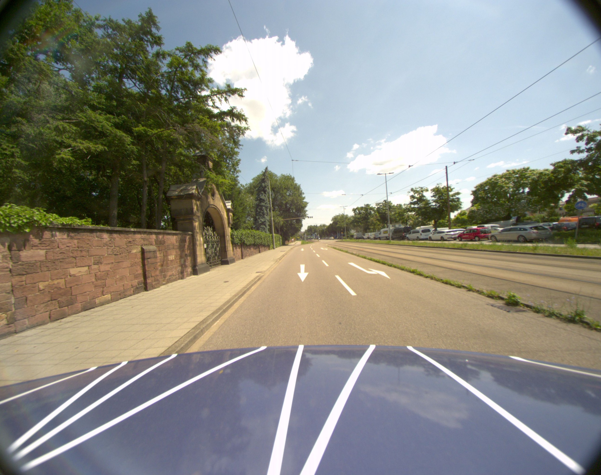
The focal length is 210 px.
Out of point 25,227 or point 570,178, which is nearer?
point 25,227

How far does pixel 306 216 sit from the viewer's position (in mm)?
50585

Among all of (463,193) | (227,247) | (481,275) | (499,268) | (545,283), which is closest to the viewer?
(545,283)

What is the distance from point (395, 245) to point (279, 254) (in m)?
13.5

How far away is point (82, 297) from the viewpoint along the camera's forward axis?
4725 millimetres

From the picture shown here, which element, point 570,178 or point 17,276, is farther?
point 570,178

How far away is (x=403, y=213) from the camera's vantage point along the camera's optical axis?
44.4 meters

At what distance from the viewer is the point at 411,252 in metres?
16.1

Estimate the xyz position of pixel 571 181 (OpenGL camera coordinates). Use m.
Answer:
(22.72, 4.96, -17.78)

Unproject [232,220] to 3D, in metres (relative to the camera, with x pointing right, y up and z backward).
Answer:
(-4.73, 1.34, -14.48)

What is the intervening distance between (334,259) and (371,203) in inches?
2486

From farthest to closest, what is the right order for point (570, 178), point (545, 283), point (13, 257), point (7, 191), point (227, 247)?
point (570, 178), point (7, 191), point (227, 247), point (545, 283), point (13, 257)

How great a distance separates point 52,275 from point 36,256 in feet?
1.46

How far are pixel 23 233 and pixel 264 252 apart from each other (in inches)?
858

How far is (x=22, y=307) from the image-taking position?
3715 millimetres

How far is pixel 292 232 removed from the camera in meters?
50.3

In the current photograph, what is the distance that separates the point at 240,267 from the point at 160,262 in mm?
5467

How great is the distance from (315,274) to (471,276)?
5.70 m

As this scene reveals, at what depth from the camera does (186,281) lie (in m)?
8.74

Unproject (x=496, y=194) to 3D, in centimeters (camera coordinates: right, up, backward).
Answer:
(4237, 978, -4594)

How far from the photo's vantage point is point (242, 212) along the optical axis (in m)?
16.0

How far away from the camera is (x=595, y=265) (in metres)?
7.53

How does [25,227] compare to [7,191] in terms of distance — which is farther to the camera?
[7,191]
